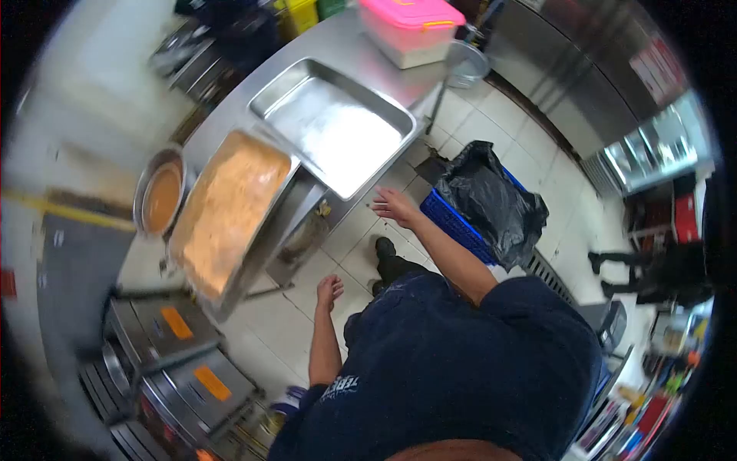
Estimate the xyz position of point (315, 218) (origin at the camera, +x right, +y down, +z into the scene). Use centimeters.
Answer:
(-24.0, -7.4, 127.6)

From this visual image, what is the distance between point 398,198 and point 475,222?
68.5 cm

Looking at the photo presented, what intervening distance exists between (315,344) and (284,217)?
1.284ft

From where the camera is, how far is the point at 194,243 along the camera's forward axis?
0.705m

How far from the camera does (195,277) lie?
0.665 m

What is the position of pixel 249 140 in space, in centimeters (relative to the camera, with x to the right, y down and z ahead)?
(-37.2, -31.1, 70.0)

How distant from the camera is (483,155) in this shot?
1.097 m

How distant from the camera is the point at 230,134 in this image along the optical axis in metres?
0.692

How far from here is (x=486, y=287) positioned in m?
0.400

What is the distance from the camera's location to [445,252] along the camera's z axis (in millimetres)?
482

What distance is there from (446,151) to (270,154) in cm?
121.1

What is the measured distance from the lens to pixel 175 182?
0.656m

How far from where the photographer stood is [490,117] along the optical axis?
146.1 centimetres

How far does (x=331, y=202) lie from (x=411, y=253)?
56.4 centimetres

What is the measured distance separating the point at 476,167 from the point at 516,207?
0.304 m

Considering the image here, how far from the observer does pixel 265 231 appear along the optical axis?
2.209 feet

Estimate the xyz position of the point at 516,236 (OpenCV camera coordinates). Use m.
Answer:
(0.787, 0.021, 1.002)

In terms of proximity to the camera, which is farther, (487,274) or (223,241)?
(223,241)

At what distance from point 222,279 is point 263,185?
1.070 feet
